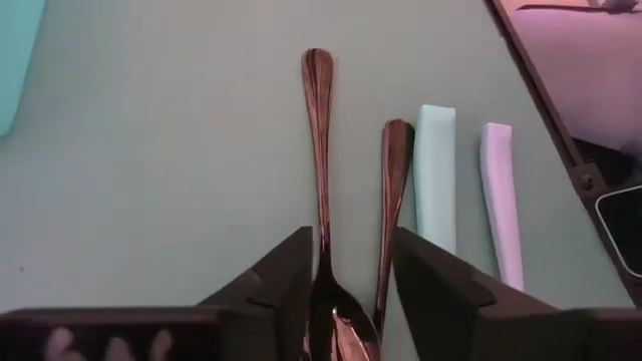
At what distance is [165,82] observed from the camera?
148 millimetres

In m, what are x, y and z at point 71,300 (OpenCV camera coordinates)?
(-0.091, 0.042, 0.116)

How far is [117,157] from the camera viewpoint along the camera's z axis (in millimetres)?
134

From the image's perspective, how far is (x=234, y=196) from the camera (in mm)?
139

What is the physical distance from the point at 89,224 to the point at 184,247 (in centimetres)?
3.6

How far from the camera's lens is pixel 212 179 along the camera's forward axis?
0.457ft

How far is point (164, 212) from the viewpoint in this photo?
13.1cm

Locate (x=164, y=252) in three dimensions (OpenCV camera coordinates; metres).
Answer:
(-0.063, 0.027, 0.127)

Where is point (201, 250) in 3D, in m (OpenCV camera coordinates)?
(-0.049, 0.027, 0.130)

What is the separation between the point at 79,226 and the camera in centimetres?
12.3

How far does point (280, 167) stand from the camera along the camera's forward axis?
14.7 cm

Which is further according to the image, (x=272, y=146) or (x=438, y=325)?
(x=272, y=146)

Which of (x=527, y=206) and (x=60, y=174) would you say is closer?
(x=60, y=174)

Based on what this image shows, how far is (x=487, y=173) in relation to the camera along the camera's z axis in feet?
0.542

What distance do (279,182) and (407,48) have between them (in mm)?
109

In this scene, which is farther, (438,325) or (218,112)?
(218,112)

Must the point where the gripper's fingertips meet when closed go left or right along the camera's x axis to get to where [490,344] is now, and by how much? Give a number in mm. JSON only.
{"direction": "right", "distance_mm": 18}

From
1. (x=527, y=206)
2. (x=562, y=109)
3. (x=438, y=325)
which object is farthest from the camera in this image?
(x=562, y=109)

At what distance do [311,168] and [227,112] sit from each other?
0.047m

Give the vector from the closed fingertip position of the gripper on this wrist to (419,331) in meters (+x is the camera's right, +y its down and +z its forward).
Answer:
(0.014, 0.019, -0.027)

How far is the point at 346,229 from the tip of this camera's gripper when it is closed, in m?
0.036

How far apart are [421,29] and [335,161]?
103 mm

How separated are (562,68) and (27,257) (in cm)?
29.4

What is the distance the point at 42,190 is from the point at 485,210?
19.5 centimetres

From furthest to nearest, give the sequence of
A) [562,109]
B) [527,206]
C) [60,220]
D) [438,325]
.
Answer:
[562,109] → [527,206] → [60,220] → [438,325]

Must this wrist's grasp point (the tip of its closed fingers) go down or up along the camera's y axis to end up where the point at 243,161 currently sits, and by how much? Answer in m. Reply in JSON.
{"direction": "up", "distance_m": 0.029}

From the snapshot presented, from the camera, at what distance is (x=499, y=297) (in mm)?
61
